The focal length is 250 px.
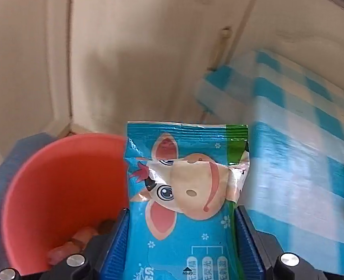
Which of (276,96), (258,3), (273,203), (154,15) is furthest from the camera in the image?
(154,15)

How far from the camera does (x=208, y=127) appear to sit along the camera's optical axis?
0.15m

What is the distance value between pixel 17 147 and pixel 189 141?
248 millimetres

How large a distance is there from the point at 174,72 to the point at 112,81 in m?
0.19

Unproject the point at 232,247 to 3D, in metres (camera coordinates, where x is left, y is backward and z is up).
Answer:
(-0.028, -0.104, -0.050)

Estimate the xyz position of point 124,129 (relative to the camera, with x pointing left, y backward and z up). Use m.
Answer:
(0.150, -0.761, 0.035)

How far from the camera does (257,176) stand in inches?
7.74

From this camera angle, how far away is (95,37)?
57.1cm

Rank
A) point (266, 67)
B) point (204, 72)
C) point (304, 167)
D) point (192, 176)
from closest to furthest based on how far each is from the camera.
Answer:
point (192, 176), point (304, 167), point (266, 67), point (204, 72)

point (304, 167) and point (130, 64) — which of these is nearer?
point (304, 167)

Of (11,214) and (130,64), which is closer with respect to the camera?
(11,214)

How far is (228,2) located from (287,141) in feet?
1.08

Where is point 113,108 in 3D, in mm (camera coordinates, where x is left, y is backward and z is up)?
(177, -719, 95)

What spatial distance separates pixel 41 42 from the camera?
501 mm

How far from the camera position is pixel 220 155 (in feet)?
0.47

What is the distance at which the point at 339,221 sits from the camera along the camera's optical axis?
182mm

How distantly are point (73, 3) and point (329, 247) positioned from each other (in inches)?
26.88

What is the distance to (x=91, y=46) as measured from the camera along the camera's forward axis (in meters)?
0.59

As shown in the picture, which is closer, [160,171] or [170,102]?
[160,171]

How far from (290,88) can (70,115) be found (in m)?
0.71

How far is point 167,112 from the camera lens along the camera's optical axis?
25.97 inches

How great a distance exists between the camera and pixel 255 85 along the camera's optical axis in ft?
1.05

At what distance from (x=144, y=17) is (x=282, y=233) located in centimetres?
50.6
